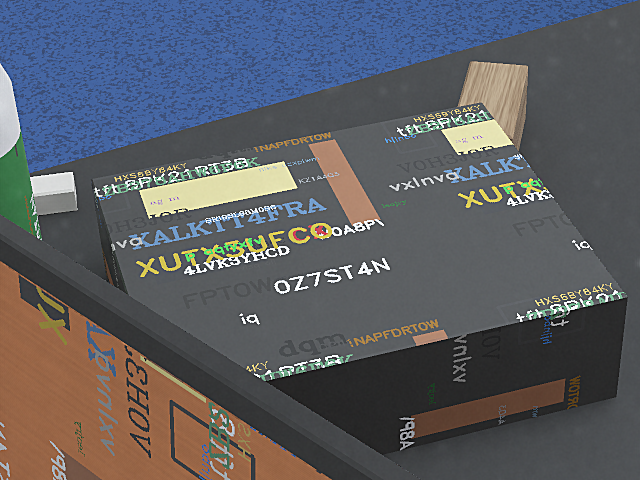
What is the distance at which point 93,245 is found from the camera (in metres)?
0.787

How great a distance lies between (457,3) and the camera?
9.167 feet

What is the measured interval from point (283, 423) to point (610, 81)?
59.5 centimetres

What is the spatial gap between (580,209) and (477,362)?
18.8 cm

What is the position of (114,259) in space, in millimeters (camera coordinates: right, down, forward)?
(-96, 9, 682)

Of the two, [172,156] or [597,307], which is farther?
[172,156]

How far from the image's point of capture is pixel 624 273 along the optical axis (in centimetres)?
75.0

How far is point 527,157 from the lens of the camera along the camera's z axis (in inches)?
32.96

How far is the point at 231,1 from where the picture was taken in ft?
9.305

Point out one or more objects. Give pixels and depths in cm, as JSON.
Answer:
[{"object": "box", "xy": [376, 275], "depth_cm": 65.8}]

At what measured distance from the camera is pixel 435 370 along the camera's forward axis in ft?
2.074

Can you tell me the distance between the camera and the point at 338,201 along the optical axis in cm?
70.5

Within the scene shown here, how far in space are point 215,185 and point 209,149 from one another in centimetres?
14.0

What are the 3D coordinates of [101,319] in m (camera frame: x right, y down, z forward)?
(-0.059, 0.021, 0.394)

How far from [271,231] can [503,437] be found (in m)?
0.143

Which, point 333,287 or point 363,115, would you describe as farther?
point 363,115

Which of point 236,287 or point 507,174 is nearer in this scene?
point 236,287

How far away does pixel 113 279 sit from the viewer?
718 millimetres
